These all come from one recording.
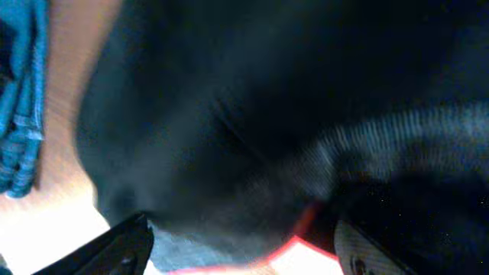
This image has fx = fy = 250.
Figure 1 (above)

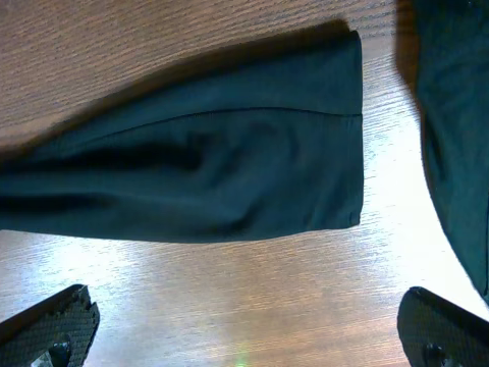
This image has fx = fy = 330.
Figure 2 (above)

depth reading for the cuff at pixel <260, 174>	21.9 centimetres
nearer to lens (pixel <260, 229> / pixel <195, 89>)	pixel <195, 89>
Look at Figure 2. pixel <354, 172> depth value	21.5 centimetres
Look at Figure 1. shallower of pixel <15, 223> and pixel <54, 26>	pixel <54, 26>
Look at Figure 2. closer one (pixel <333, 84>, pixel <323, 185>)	pixel <333, 84>
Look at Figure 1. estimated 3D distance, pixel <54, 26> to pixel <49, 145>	15.9 centimetres
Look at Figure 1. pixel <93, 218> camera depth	28.7 centimetres
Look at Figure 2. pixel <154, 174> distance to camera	21.9 centimetres
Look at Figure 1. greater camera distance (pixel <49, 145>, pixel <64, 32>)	pixel <49, 145>
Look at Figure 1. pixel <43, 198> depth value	37.3 centimetres
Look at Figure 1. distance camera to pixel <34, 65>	34.1 centimetres
